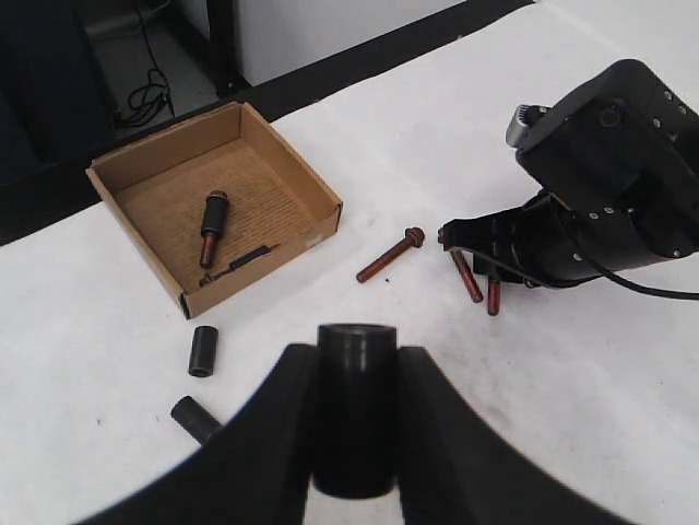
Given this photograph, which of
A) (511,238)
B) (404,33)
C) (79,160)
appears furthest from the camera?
(404,33)

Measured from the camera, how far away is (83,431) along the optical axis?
0.37 metres

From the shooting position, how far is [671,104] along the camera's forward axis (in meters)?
0.28

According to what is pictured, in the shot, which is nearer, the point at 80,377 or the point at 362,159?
the point at 80,377

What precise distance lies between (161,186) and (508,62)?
17.03 inches

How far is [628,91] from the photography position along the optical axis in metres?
0.27

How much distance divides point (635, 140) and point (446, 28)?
47.8 cm

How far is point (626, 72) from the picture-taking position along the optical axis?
10.95 inches

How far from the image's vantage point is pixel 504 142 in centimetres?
57.5

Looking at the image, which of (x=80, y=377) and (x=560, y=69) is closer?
(x=80, y=377)

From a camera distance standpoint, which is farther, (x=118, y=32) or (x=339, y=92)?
(x=118, y=32)

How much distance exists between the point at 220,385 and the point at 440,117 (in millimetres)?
364

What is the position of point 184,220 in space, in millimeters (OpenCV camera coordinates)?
(-146, -17, 474)

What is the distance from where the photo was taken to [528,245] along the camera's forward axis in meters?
0.38

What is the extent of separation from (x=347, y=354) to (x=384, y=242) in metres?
0.38

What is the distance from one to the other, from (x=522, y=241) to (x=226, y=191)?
0.871ft

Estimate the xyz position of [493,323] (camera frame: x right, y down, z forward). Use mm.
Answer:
(118, 69, 446)

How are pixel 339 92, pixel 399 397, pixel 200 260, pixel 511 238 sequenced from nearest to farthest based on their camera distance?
pixel 399 397 < pixel 511 238 < pixel 200 260 < pixel 339 92

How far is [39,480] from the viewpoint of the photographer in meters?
0.35

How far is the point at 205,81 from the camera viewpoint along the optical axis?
1.65m

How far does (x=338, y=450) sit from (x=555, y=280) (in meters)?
0.32

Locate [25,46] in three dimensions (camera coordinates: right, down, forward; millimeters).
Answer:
(-550, -326, 922)

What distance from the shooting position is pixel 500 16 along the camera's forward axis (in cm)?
72.0
